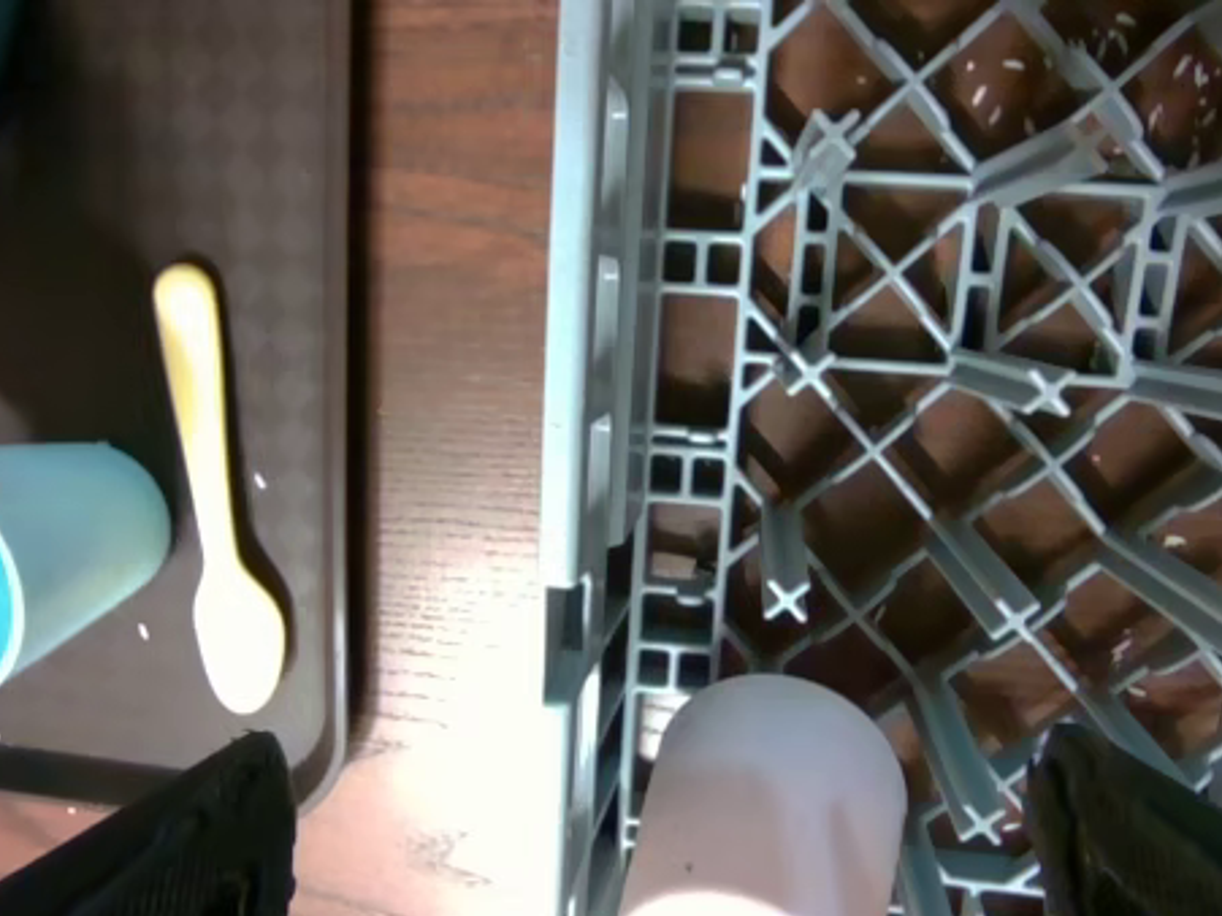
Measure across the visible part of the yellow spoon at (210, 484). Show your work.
Real span ≈ 16.0 cm
Opposite edges: (165, 270), (257, 707)
Span in pixels = √((257 - 165)² + (707 - 270)²) = 447 px
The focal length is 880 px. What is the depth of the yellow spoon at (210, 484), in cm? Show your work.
Depth = focal length · real span / span in pixels = 880 · 16.0 / 447 = 31.5 cm
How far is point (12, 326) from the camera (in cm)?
31.6
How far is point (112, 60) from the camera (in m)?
0.293
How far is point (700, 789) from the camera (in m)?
0.215
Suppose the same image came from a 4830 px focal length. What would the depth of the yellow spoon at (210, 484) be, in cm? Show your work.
Depth = focal length · real span / span in pixels = 4830 · 16.0 / 447 = 172.9 cm
